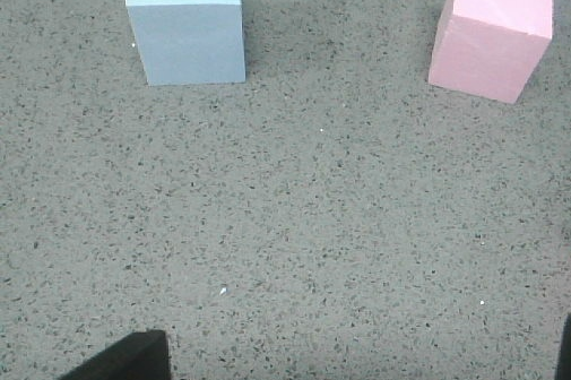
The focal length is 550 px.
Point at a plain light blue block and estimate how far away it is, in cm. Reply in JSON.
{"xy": [187, 29], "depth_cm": 31.7}
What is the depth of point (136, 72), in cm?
35.2
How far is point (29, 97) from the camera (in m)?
0.33
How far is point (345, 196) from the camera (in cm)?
33.1
